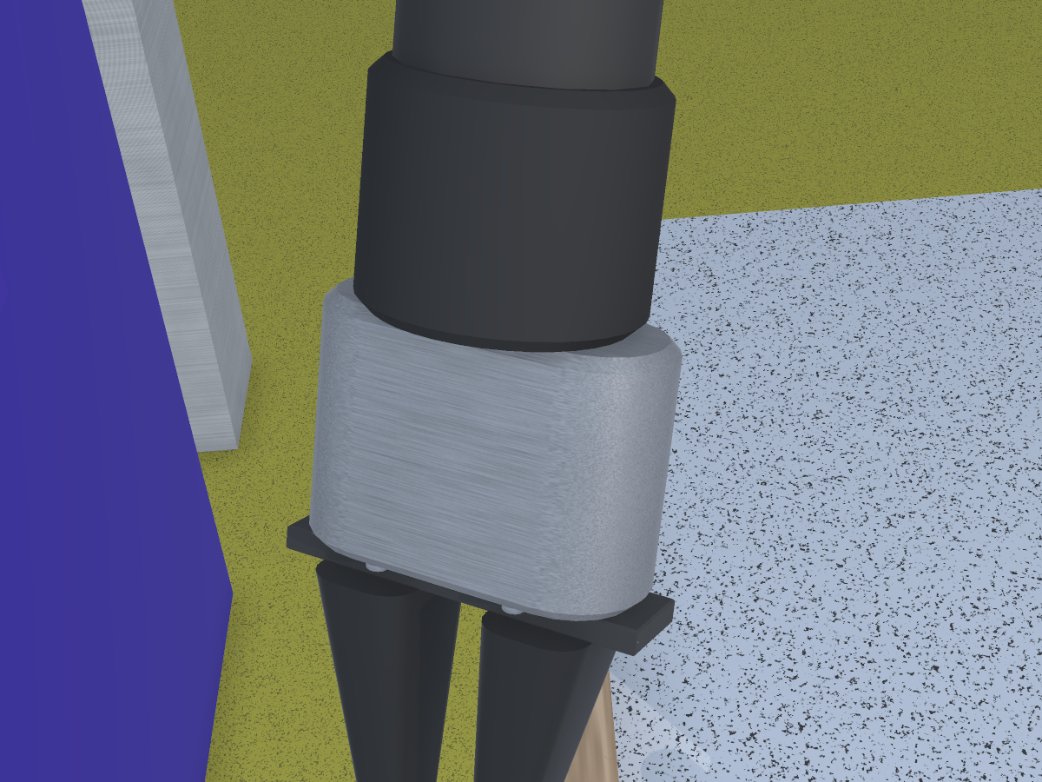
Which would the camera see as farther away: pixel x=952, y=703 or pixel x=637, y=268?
Pixel x=952, y=703.
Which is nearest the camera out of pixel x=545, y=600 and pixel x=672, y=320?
Pixel x=545, y=600.
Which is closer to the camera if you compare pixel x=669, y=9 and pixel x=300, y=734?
Pixel x=300, y=734.
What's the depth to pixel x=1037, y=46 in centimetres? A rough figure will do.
266 cm.
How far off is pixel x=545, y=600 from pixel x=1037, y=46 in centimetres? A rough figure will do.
250 cm.
